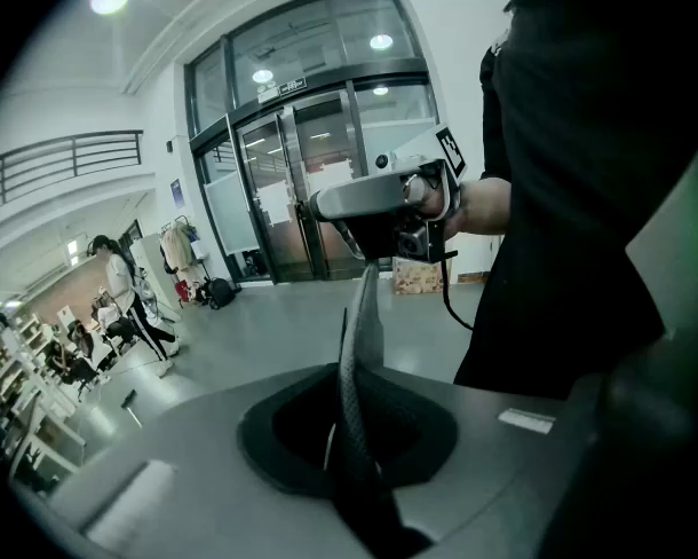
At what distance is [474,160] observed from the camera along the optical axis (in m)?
1.423

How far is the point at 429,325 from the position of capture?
4.825 ft

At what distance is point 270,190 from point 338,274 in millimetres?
1513

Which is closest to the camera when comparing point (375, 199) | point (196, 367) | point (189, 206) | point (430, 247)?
point (375, 199)

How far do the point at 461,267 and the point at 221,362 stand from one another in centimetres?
282.5

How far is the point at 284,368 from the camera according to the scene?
4.167 ft

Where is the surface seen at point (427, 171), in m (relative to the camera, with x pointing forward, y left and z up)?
(0.147, -0.078, 0.107)

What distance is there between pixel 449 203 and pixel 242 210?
114.36 inches

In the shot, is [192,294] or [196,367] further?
[192,294]

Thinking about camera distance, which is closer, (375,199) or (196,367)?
(375,199)

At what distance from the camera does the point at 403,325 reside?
153.4 centimetres

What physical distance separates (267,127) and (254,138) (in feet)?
0.754

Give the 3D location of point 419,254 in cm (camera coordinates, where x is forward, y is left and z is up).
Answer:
(19.7, -8.4, 2.9)

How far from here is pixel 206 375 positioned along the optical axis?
1.199m

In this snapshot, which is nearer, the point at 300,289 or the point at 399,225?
the point at 399,225

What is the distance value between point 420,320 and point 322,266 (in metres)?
1.529

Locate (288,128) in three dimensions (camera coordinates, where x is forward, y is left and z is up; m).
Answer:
(1.660, 0.725, 1.866)

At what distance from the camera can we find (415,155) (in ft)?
0.549

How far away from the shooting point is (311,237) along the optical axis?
2310 mm

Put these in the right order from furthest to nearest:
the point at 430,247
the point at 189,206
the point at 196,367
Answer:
the point at 189,206 > the point at 196,367 > the point at 430,247

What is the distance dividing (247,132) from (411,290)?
298.1 cm

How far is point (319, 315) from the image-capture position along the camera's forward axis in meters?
1.847

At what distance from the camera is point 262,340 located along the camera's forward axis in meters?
1.585
